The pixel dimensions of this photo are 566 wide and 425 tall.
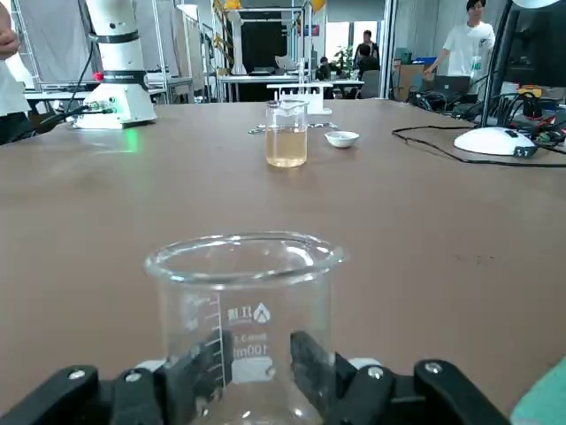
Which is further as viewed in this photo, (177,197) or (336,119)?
(336,119)

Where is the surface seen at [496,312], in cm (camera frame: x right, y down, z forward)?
(14.3, 6.6, 22.9)

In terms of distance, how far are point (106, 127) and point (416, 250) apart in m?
0.942

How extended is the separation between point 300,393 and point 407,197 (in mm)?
374

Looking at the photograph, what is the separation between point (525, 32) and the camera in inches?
46.04

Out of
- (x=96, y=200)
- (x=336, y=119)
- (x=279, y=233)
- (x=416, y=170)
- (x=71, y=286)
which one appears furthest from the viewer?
(x=336, y=119)

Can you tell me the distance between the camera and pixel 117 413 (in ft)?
0.287

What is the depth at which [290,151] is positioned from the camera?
1.834ft

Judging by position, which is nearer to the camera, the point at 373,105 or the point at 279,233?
the point at 279,233

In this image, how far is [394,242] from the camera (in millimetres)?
324

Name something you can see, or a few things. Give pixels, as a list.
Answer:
- empty beaker [243, 301]

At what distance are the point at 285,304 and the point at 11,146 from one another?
921 mm

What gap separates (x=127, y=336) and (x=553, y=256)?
0.344 meters

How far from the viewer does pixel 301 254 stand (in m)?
0.133

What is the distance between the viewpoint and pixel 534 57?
1.150m

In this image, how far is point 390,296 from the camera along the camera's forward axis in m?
0.248

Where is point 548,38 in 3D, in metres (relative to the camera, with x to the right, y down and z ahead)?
(0.836, -0.554, 1.078)

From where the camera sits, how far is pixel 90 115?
0.946 meters
